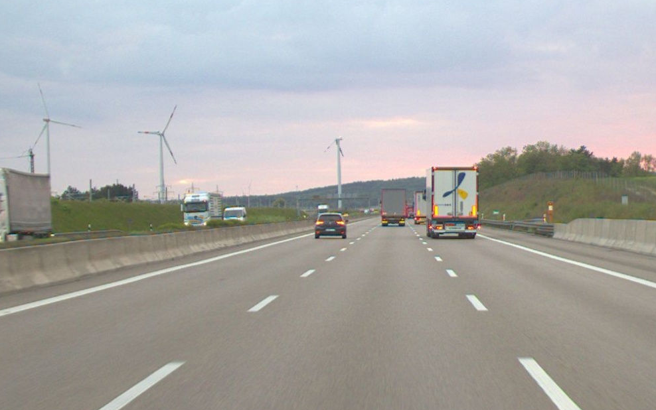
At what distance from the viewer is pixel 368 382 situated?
20229mm

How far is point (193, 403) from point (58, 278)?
26.7 metres

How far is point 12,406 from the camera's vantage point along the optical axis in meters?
18.2

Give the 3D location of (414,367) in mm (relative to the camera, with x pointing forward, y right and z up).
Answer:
(22250, 849, -1587)

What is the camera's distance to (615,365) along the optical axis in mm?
22521

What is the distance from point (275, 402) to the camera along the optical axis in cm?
1840

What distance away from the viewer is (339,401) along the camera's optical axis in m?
18.5

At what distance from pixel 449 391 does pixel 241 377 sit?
2569 millimetres

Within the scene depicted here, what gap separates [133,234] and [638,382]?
3980 centimetres

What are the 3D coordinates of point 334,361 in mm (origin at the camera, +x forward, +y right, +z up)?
(23373, 67, -1594)

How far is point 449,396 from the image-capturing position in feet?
62.2

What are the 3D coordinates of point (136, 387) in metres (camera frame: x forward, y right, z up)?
(20.09, -1.69, -1.60)

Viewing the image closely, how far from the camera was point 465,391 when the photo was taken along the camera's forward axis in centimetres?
1931

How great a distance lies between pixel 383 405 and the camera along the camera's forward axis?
1818 centimetres

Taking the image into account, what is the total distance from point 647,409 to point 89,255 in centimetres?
3253

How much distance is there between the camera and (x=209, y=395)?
19137 millimetres

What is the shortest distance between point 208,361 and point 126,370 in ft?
4.55
